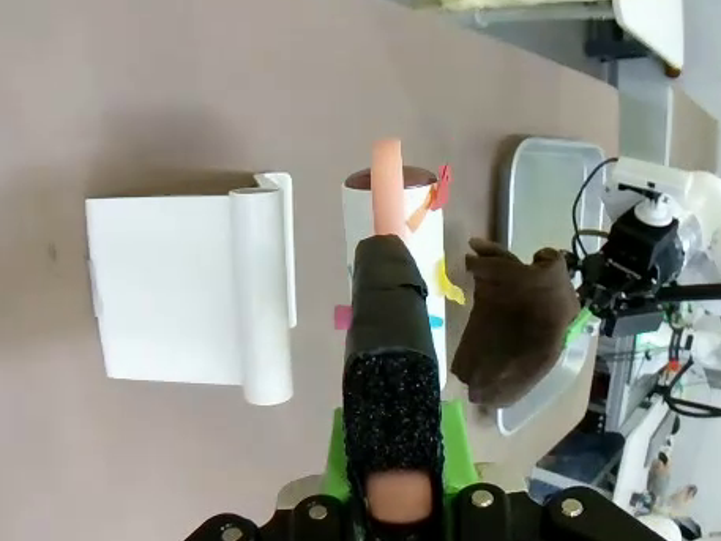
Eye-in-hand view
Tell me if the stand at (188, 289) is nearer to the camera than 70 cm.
Yes

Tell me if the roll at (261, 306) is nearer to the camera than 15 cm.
No

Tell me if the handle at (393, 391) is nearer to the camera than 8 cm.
No

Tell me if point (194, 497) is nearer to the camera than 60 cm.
Yes

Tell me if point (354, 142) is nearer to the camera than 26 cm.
No

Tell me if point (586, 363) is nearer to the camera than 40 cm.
No

